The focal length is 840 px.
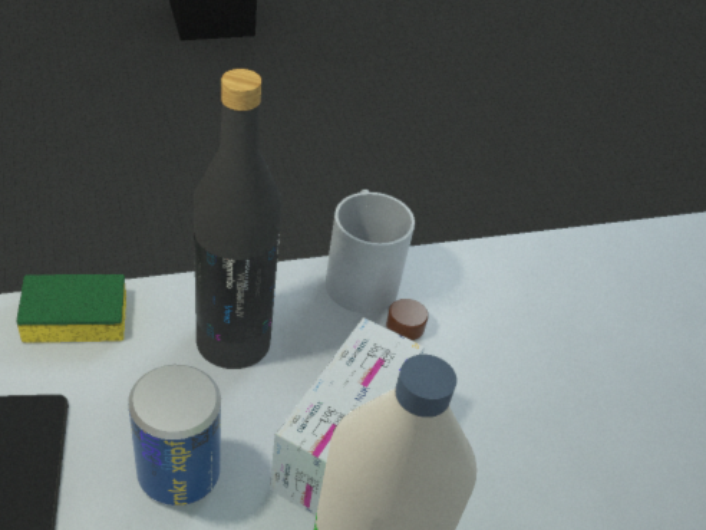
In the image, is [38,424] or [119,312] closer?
[38,424]

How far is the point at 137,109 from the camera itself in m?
2.649

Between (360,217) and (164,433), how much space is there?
0.362m

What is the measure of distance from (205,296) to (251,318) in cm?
4.8

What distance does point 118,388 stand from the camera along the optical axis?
78.3cm

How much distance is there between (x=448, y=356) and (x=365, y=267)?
0.414 feet

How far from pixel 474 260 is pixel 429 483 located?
542 mm

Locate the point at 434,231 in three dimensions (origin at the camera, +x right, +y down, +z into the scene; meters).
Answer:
(0.226, -0.091, 2.396)

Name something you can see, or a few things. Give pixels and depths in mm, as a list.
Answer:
- can [175, 434]: 629 mm
- bottle [385, 519]: 462 mm
- mug [366, 265]: 847 mm

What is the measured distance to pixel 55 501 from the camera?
0.681 metres

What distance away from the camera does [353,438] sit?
473mm

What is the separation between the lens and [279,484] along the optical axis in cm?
71.3

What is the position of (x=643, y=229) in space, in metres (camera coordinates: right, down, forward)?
(0.350, -0.042, 1.054)

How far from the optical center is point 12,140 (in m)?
2.468

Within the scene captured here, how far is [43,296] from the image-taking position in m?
0.812

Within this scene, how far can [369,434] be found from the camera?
0.463 meters
